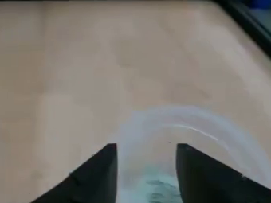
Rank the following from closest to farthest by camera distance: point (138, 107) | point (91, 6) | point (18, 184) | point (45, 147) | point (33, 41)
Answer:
point (18, 184), point (45, 147), point (138, 107), point (33, 41), point (91, 6)

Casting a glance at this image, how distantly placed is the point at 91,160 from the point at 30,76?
20.5 cm

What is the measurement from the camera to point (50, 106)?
0.238 metres

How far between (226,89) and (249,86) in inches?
1.20

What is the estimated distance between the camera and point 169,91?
0.893 feet

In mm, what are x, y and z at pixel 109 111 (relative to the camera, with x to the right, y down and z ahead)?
(-25, 9, 244)

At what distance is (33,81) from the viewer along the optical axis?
0.257m

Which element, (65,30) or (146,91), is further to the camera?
(65,30)

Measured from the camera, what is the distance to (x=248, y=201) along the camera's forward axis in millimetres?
61

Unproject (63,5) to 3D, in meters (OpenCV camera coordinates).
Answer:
(-0.106, -0.140, 0.373)

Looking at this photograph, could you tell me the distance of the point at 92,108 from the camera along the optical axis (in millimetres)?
242

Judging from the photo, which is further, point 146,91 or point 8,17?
point 8,17

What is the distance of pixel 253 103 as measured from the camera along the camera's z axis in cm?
27.6

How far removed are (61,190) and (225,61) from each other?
29.9cm

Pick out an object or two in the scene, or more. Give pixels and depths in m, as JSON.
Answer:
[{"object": "round cup", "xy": [221, 135], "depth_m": 0.241}]

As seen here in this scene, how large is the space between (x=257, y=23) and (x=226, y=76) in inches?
5.17

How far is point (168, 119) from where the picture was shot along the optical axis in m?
0.246

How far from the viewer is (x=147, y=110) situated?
0.251 meters
